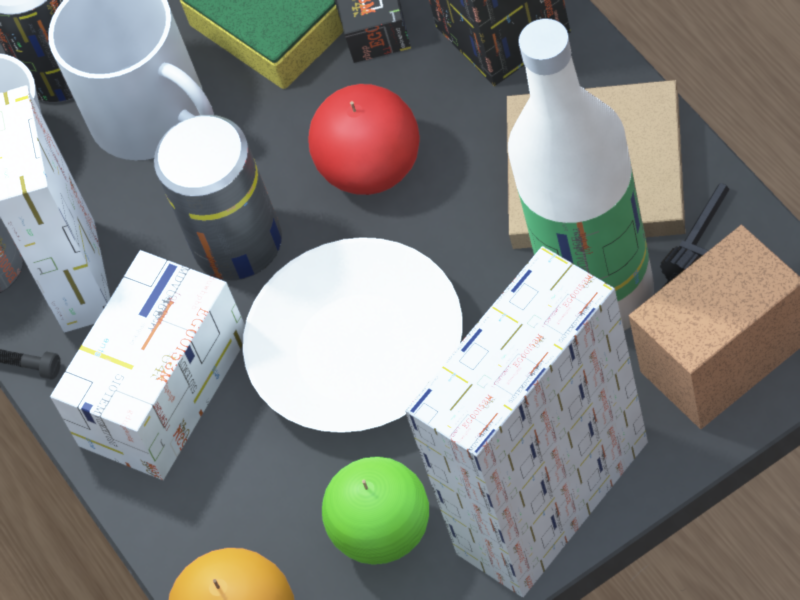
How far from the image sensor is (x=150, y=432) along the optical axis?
196.1 centimetres

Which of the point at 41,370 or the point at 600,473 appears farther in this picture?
the point at 41,370

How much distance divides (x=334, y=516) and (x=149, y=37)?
17.60 inches

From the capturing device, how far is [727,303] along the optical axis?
190.8 centimetres

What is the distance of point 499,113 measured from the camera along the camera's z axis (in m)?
2.11

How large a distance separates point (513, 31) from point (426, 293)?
20.9 cm

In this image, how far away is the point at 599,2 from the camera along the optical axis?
3183mm

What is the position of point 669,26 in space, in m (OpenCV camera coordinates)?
(0.293, -0.297, 3.150)

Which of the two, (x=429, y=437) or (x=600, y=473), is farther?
(x=600, y=473)

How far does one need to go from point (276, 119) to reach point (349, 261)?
153 millimetres

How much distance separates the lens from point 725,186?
2038mm

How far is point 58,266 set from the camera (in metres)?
2.01

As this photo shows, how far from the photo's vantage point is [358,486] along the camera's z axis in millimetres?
1901

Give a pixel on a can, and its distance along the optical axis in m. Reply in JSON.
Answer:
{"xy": [218, 197], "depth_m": 1.984}

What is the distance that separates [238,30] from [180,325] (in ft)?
0.90

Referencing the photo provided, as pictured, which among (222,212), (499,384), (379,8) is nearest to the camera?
(499,384)

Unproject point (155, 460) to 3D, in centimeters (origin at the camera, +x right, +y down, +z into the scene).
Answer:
(-16.7, 11.0, 198.3)

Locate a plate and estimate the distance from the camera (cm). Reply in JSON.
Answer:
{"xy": [350, 333], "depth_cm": 203.4}

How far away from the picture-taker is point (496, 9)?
205.9cm
